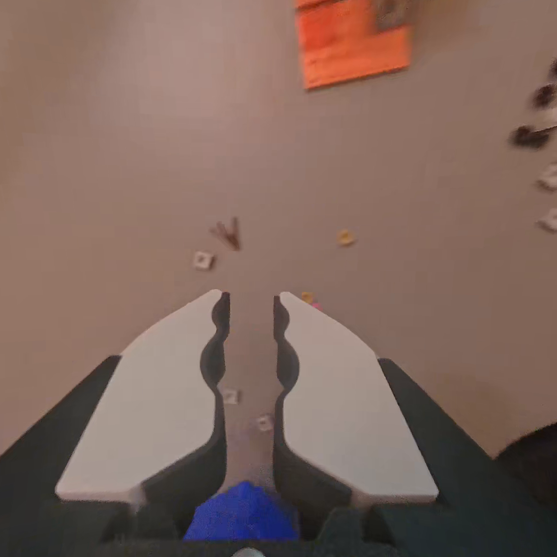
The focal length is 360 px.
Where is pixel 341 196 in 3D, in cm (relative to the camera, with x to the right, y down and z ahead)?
(3.1, -4.0, 20.0)

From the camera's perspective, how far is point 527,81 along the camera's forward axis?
0.19 m

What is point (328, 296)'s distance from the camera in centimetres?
20.5

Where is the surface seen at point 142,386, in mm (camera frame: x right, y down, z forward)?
(-32, 26, 79)

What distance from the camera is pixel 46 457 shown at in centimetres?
6.1

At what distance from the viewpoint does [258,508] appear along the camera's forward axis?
7.17 inches

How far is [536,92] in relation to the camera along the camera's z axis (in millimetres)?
189

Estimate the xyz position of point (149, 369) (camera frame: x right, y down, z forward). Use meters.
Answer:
(-0.032, 0.023, 0.085)

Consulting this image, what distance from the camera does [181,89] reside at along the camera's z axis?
19.8 centimetres

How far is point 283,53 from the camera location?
0.19 meters

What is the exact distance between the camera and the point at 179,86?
198 millimetres

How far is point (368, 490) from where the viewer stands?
61mm

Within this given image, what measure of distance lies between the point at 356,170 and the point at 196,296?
0.11 m
